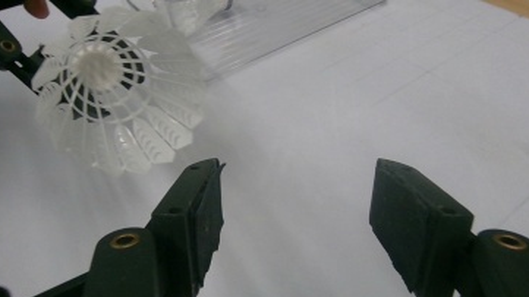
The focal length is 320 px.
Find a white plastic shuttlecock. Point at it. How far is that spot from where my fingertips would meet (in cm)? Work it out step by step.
Where the fingertips would meet: at (297, 194), depth ≈ 11.2 cm
White plastic shuttlecock: at (117, 82), depth ≈ 14.4 cm
Forward = object depth − fingertip depth = 14.4 − 11.2 = 3.2 cm
Right of the fingertips ≈ -7.8 cm
Down from the fingertips ≈ -4.9 cm
Distance = √(forward² + right² + down²) = √(3.2² + (-7.8)² + (-4.9)²) = 9.8 cm
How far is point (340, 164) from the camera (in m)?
0.22
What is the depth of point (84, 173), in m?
0.22
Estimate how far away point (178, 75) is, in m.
0.14
